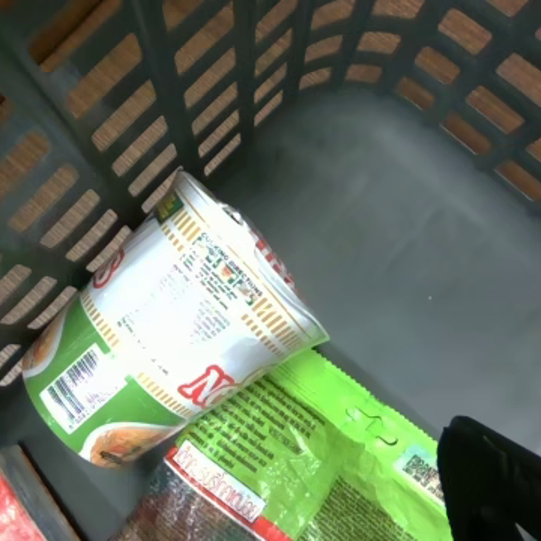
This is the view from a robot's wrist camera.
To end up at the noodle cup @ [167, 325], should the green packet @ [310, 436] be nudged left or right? left
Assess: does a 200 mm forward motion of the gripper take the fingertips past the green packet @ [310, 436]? yep
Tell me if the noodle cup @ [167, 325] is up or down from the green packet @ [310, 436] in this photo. up
